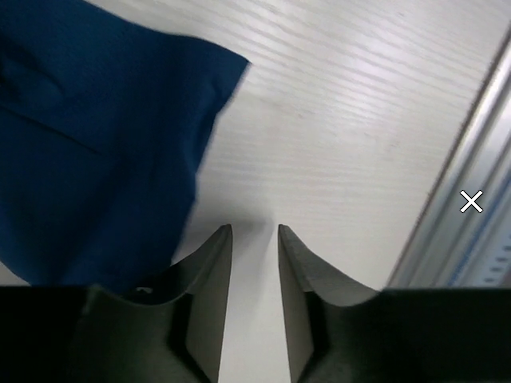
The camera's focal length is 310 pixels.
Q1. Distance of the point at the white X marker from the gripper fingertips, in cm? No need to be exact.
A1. approximately 16 cm

